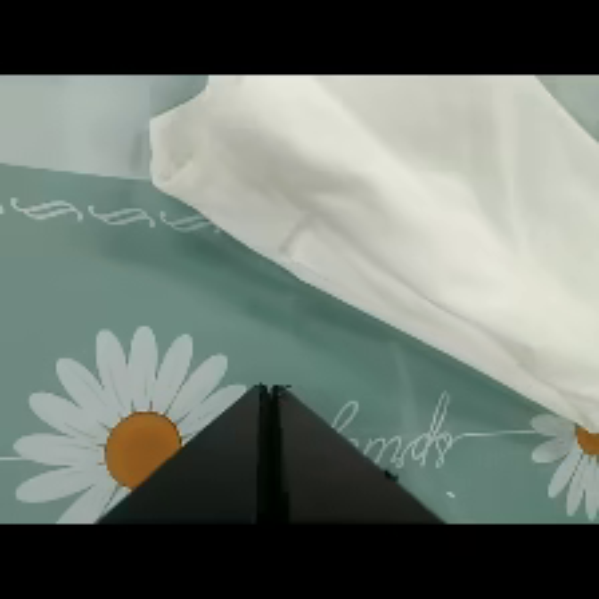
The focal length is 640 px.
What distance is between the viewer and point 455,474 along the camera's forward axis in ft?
1.270

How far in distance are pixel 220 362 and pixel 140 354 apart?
0.136ft

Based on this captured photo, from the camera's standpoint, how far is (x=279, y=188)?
0.340m

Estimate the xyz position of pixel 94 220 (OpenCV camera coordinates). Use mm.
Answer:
(-88, -43, 307)

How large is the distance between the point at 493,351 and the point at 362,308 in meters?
0.088

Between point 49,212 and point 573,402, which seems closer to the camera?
point 49,212

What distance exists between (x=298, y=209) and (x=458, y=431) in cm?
16.7

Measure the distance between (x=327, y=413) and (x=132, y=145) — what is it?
17.4 cm

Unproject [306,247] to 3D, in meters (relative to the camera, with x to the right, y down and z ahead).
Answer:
(0.015, -0.034, 0.350)

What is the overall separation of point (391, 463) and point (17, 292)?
22.1 centimetres

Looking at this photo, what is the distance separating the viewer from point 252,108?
12.85 inches

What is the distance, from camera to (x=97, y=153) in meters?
0.308

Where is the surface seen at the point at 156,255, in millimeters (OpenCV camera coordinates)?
(-61, -27, 319)

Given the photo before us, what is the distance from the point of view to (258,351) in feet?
1.111

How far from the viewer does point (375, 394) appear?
367 mm

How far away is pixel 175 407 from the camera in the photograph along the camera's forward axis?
1.046ft

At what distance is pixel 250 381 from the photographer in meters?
0.336

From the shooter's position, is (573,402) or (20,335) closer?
(20,335)

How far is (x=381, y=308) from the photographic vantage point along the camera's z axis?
366 millimetres

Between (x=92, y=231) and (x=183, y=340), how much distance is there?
0.226ft
